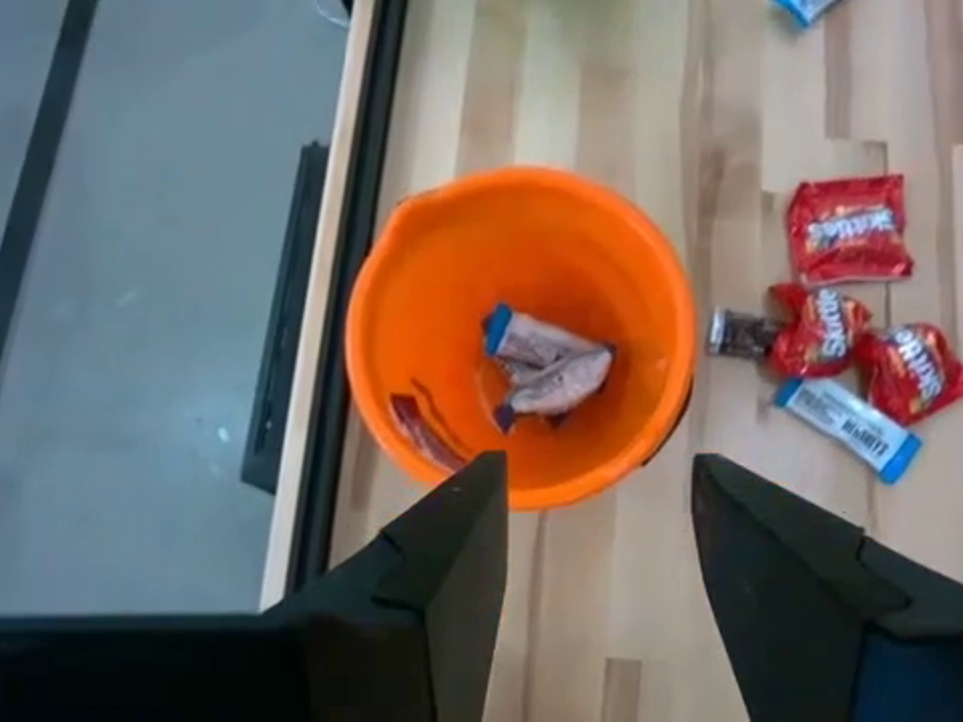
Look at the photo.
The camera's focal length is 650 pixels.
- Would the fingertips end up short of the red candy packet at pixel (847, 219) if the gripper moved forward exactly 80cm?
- no
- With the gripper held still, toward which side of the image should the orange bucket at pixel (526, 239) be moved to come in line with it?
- right
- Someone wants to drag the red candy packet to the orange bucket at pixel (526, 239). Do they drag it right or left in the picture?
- left
